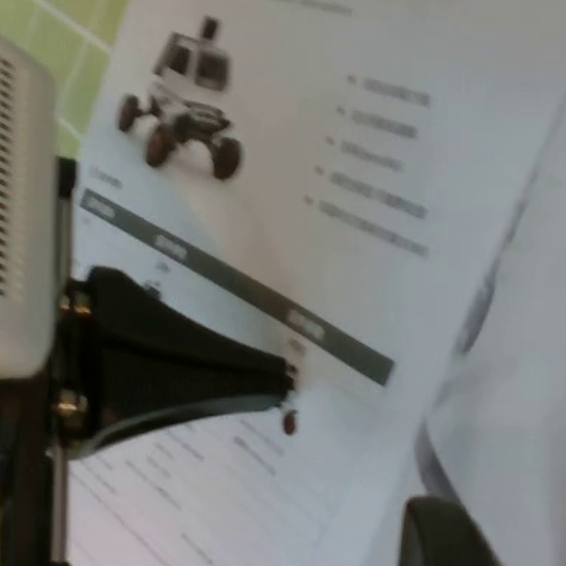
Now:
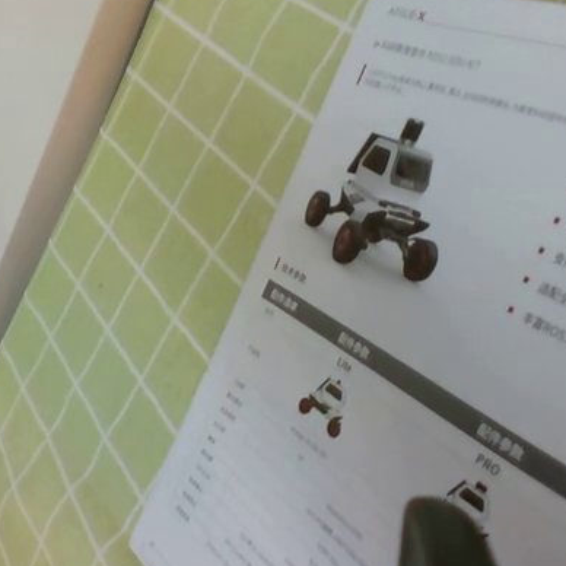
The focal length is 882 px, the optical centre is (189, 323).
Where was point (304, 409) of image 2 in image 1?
hidden
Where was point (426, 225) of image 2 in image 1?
[228, 123]
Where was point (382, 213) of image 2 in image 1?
[188, 114]
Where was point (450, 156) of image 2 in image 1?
[246, 54]
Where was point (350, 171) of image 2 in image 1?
[155, 73]
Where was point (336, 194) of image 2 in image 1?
[143, 97]
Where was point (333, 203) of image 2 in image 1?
[141, 106]
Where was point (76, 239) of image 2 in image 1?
out of view
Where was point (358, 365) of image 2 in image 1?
[176, 265]
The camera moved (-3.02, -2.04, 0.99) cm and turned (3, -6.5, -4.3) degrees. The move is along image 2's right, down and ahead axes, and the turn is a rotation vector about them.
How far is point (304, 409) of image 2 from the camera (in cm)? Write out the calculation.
Match in image 1: hidden, so can't triangulate
Depth ≈ 36.7 cm
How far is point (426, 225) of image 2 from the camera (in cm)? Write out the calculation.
Match in image 1: (228, 123)
Lens distortion: small
Without the rotation = (228, 123) rotated by (-3, 6.5, 4.3) degrees = (341, 176)
Shift in x = 341 − 426 = -85 px
Pixels from centre = 341 − 189 = 152 px
Depth = (focal length × move right − pixels from centre × move ahead) / shift = (882 × (-3.02) − 152 × 0.99) / (-85) = (-2663.64 − 150.48) / (-85) = -2814.12 / (-85) = 33.1 cm
